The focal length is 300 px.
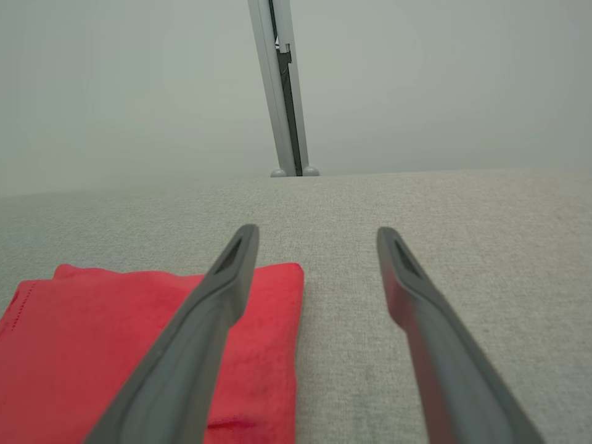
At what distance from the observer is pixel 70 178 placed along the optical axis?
84.3 cm

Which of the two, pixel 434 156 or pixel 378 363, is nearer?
pixel 378 363

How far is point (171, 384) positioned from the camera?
0.190 ft

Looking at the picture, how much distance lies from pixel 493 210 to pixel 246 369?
0.266 m

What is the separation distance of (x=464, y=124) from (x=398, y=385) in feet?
1.996

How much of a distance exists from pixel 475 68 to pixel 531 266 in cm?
49.2

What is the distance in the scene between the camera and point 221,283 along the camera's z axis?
8.0cm

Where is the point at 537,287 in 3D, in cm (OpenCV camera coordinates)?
(16.9, 4.6, 19.6)

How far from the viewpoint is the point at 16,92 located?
0.723 metres

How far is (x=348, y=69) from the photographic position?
0.585m

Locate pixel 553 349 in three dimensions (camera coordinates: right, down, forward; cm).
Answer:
(14.9, 7.5, 15.9)

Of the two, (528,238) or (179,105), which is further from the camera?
(179,105)

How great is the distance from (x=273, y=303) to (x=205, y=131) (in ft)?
2.008

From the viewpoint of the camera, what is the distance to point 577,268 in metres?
0.204

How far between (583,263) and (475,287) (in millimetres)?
93

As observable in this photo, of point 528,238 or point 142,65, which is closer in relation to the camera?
point 528,238

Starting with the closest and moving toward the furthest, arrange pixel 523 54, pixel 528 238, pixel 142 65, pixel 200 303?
1. pixel 200 303
2. pixel 528 238
3. pixel 523 54
4. pixel 142 65

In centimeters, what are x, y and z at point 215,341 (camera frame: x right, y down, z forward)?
(-1.8, 2.7, 7.1)

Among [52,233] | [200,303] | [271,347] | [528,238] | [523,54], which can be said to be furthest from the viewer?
[523,54]

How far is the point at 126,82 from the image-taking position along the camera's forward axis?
670 mm

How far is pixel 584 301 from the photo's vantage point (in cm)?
18.1

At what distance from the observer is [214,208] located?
1.165 ft

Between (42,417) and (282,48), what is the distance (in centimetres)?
62.7
